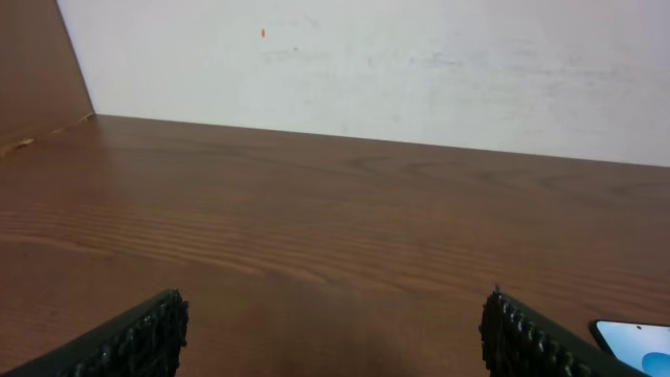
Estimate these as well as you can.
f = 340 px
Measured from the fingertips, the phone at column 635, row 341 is 12.2 inches away.
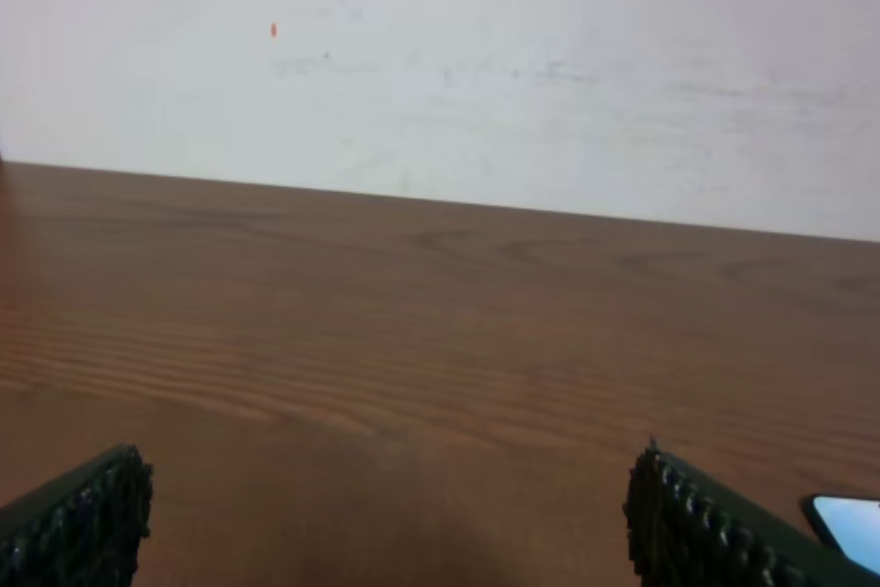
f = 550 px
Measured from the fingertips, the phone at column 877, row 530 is 12.2 inches away.
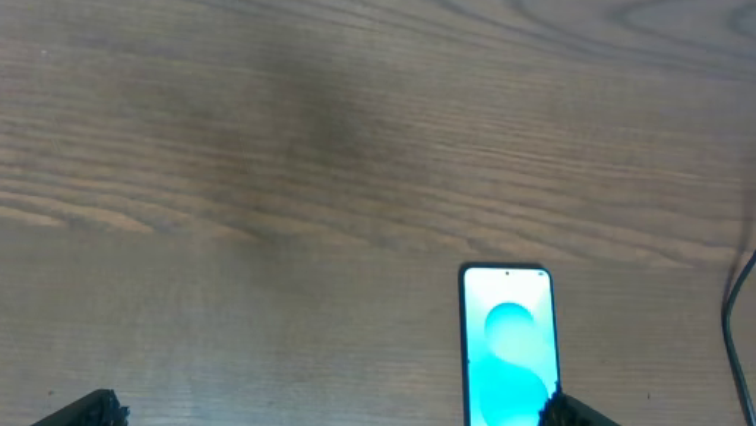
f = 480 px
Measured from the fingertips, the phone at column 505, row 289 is 11.9 inches away.
